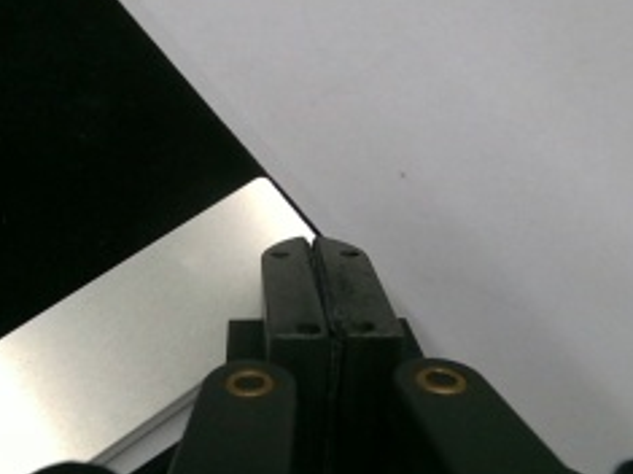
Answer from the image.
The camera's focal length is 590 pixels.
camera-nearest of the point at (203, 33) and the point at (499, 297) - The point at (499, 297).
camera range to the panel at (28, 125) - 12.4 cm.
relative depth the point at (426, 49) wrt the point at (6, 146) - 2.4 cm.
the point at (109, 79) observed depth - 13.1 cm.
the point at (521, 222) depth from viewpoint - 12.8 cm.
